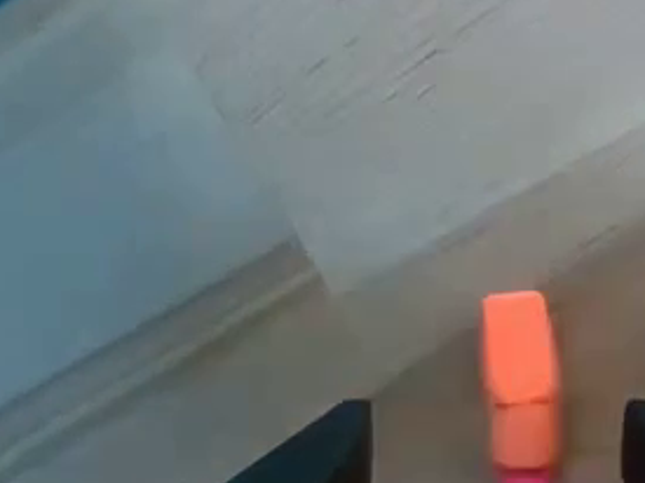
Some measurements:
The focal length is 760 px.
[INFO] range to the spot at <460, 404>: 11.1 centimetres.
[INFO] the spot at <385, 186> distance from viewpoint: 11.1 centimetres.
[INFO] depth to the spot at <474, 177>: 10.8 centimetres.
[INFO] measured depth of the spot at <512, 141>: 10.7 centimetres.
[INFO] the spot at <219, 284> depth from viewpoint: 11.7 centimetres.
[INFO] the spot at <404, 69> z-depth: 10.9 centimetres.
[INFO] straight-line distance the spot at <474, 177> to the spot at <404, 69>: 1.8 centimetres.
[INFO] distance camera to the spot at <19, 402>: 12.5 centimetres.
